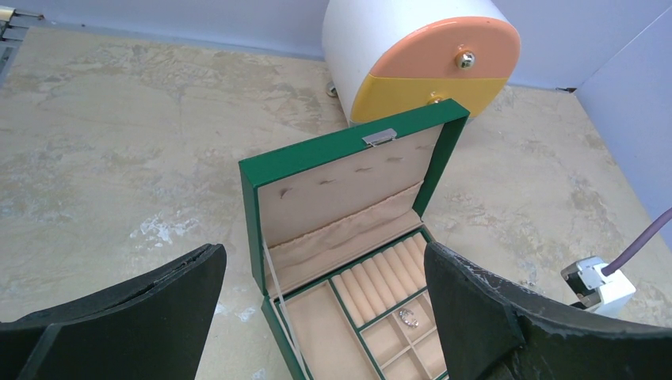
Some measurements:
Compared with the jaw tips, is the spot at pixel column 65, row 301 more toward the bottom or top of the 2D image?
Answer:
Bottom
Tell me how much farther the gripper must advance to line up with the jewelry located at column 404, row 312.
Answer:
3.4 inches
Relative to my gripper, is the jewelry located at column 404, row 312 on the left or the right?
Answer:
Right
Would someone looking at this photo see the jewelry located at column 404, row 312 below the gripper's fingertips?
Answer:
Yes
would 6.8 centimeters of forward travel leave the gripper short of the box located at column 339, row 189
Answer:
Yes
